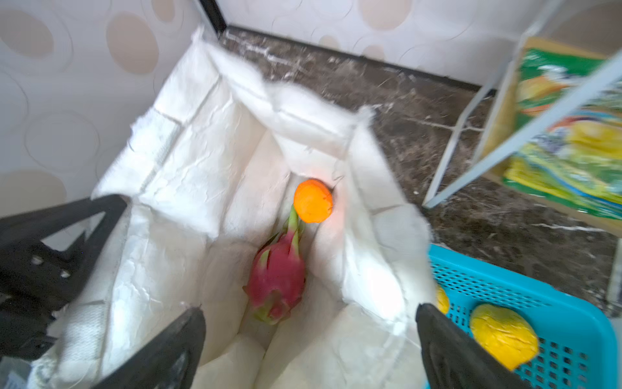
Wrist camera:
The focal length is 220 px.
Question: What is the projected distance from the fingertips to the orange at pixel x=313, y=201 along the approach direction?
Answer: approx. 24.8 cm

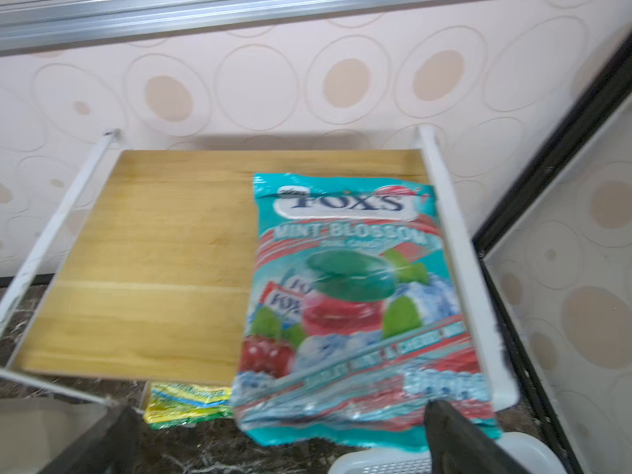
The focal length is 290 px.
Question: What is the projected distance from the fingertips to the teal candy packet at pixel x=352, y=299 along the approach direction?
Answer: approx. 7.0 cm

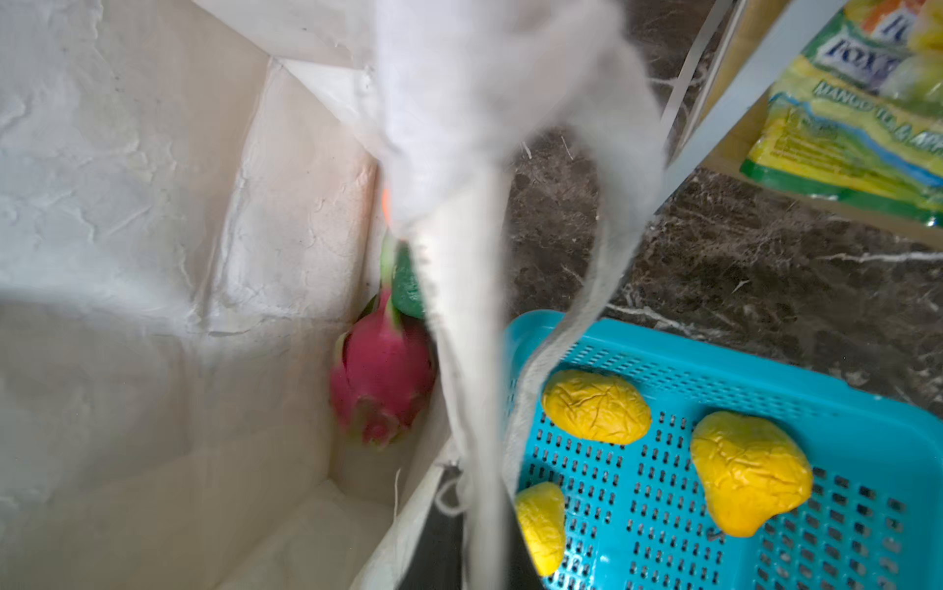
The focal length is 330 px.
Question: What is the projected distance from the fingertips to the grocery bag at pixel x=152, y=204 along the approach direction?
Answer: approx. 11.0 cm

